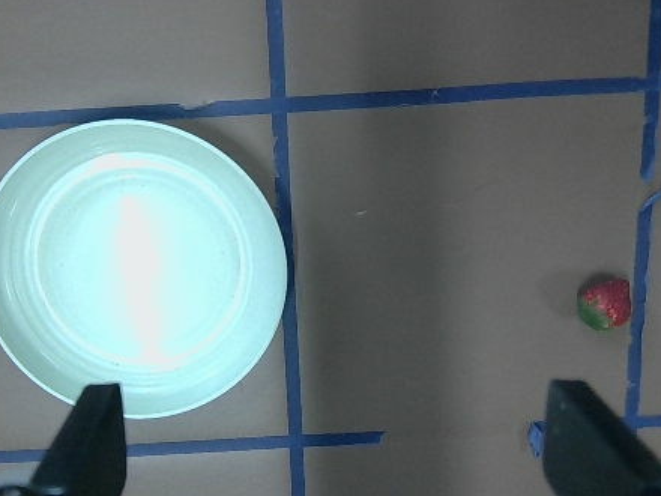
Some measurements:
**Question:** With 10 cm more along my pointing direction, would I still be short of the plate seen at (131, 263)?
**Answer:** yep

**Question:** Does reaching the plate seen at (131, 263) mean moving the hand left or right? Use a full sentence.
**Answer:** Relative to the gripper, the plate seen at (131, 263) is on the left.

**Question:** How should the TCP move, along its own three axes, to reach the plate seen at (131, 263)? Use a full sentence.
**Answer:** You'd move 11.8 cm to the left, 4.6 cm down and 30.1 cm forward.

